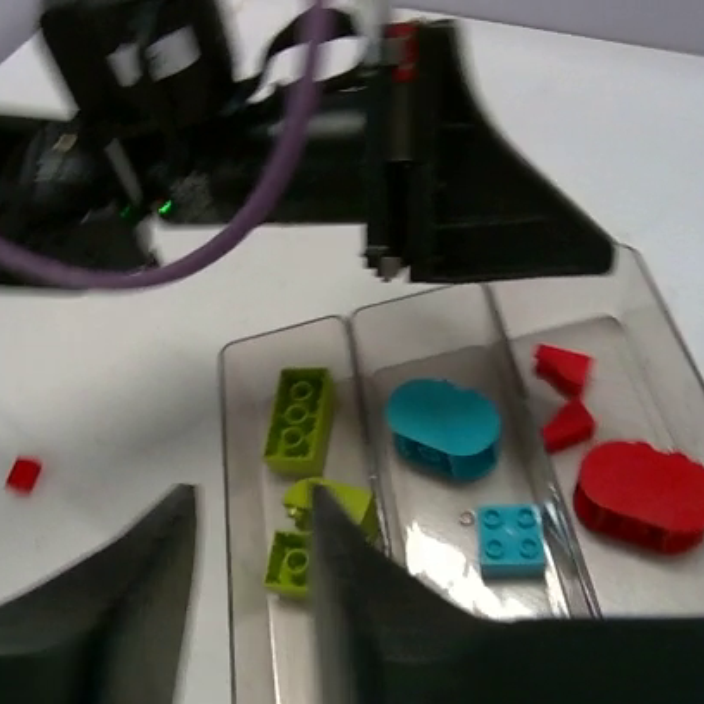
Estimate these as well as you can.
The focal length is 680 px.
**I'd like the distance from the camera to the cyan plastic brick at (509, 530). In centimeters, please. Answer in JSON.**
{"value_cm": 33.8}

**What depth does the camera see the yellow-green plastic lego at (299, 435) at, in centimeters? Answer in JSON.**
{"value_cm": 40.5}

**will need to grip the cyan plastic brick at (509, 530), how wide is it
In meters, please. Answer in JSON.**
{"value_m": 0.030}

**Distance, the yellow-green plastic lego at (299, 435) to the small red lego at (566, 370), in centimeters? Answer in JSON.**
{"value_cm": 15.7}

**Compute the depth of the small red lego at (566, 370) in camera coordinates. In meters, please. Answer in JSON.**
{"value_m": 0.380}

